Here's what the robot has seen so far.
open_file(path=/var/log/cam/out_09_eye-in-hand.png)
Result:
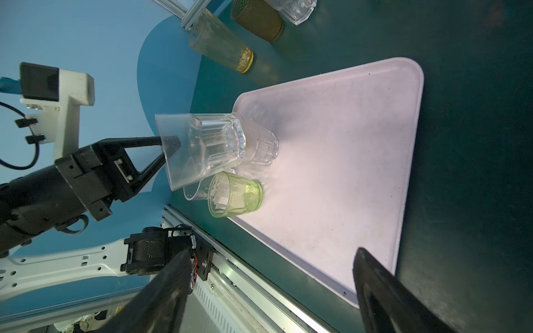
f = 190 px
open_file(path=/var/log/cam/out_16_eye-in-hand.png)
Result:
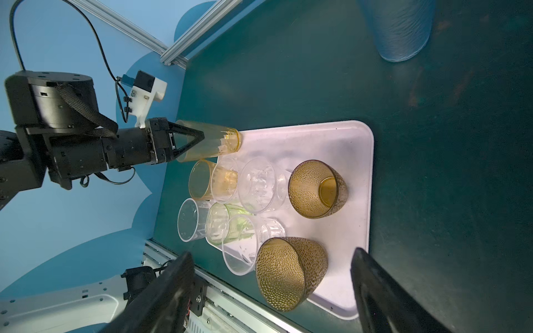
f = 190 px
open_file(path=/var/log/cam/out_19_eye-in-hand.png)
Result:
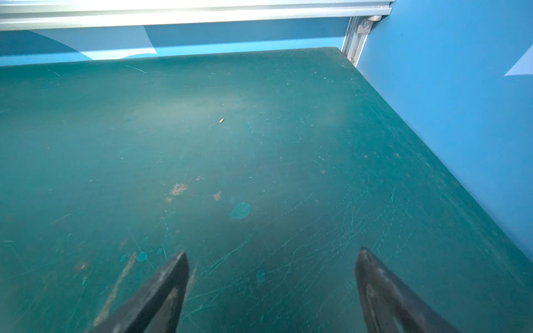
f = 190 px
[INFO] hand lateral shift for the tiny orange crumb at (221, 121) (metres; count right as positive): -0.061
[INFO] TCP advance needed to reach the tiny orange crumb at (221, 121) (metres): 0.189
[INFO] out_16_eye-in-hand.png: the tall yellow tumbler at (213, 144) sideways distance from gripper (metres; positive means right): -0.115
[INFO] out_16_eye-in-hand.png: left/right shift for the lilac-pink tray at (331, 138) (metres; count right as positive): +0.118
